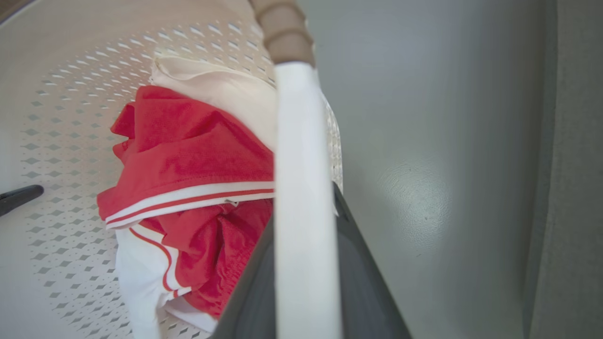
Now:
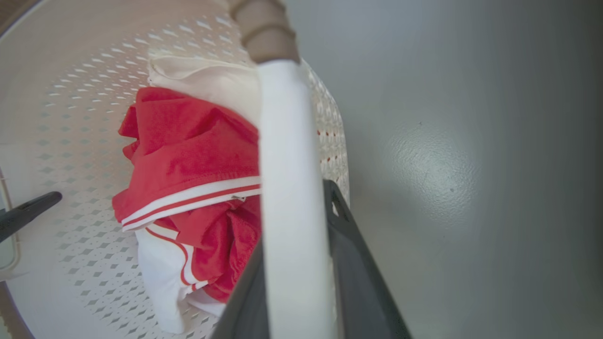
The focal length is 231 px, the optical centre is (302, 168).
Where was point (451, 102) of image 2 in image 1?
[432, 159]
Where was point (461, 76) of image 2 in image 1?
[441, 143]
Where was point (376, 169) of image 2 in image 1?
[375, 196]
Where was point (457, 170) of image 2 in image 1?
[431, 205]
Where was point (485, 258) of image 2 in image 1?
[443, 270]
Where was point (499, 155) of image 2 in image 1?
[460, 200]
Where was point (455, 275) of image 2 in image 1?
[421, 280]
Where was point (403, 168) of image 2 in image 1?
[394, 198]
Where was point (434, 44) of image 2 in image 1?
[427, 119]
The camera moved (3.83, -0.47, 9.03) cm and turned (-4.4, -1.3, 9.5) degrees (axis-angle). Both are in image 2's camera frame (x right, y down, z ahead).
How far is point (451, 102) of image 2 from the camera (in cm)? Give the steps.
Same point in image 1: (432, 159)
Lens distortion: small
Without the rotation = (432, 159) rotated by (4.4, 1.3, -9.5) degrees = (435, 119)
Disparity in y = 119 - 102 = 17 px
Pixels from centre = 119 - 168 = -49 px
Depth = (focal length × move down - pixels from centre × move ahead) / disparity = (231 × (-0.47) - (-49) × 9.03) / 17 = (-108.57 - (-442.47)) / 17 = 333.9 / 17 = 19.6 cm
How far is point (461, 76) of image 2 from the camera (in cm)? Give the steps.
Same point in image 1: (441, 143)
Lens distortion: small
Without the rotation = (441, 143) rotated by (4.4, 1.3, -9.5) degrees = (443, 101)
Disparity in y = 101 - 76 = 25 px
Pixels from centre = 101 - 168 = -67 px
Depth = (focal length × move down - pixels from centre × move ahead) / disparity = (231 × (-0.47) - (-67) × 9.03) / 25 = (-108.57 - (-605.01)) / 25 = 496.44 / 25 = 19.9 cm
